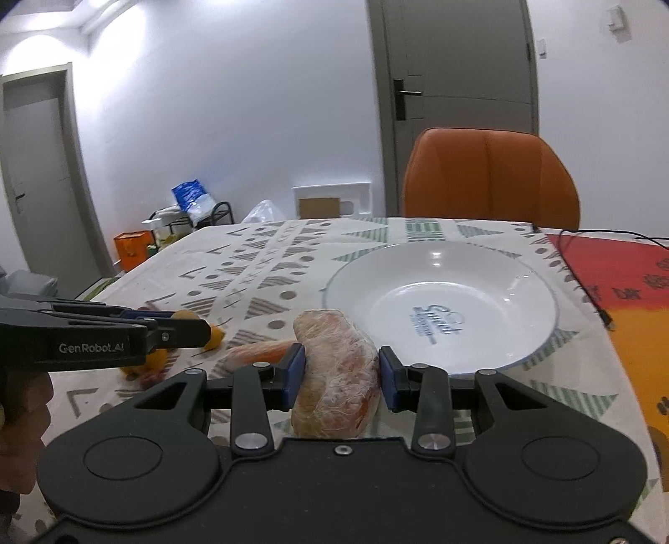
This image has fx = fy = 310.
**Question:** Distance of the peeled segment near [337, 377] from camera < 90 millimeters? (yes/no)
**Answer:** no

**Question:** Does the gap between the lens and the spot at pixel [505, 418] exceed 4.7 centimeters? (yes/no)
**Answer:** yes

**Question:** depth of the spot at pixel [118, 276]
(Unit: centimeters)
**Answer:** about 222.5 centimeters

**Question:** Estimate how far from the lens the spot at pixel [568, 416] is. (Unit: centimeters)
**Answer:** about 5.4 centimeters

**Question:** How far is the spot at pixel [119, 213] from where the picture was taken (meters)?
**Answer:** about 2.152 meters

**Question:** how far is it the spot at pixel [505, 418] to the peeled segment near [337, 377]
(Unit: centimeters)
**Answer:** about 7.6 centimeters

